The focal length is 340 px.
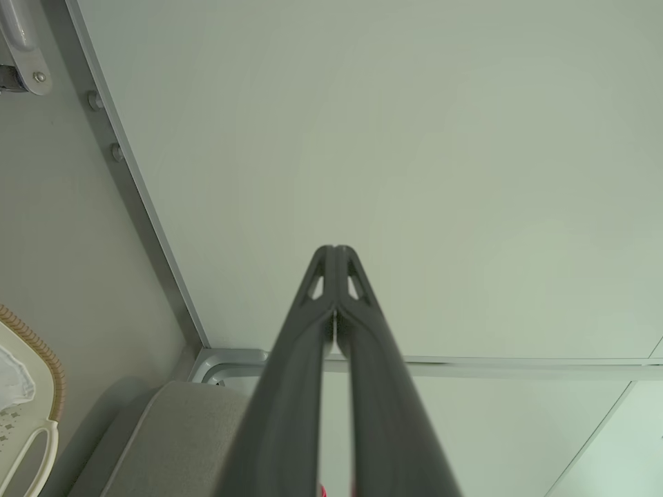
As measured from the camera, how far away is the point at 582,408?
0.945 metres

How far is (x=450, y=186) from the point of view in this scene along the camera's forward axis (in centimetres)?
59.8

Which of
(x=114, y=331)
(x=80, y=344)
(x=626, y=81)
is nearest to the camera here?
(x=626, y=81)

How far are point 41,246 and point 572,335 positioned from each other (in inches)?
41.93

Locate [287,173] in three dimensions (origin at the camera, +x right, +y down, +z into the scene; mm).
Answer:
(-78, -136, 610)

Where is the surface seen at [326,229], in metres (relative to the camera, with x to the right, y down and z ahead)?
(-0.009, -0.038, 0.671)

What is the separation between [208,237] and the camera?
0.704 m

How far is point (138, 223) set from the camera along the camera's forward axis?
2.459ft

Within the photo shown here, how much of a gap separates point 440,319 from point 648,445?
0.935 m

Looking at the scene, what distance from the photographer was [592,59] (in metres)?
0.461

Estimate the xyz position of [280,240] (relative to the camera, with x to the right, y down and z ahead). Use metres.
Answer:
(-0.104, -0.017, 0.695)

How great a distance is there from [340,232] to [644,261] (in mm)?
584

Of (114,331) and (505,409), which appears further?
(505,409)

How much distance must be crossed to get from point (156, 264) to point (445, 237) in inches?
26.26

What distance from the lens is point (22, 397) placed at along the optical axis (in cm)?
37.9

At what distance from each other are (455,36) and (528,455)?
123.7 centimetres

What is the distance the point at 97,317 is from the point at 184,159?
13.56 inches

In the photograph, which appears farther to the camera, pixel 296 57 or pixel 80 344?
pixel 80 344

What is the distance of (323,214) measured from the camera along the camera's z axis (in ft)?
2.142

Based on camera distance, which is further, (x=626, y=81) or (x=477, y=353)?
(x=477, y=353)

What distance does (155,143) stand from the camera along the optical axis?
596 millimetres

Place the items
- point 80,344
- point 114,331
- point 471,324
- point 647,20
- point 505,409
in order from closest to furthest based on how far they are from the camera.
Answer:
point 647,20
point 80,344
point 114,331
point 471,324
point 505,409

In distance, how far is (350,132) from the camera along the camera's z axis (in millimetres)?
559
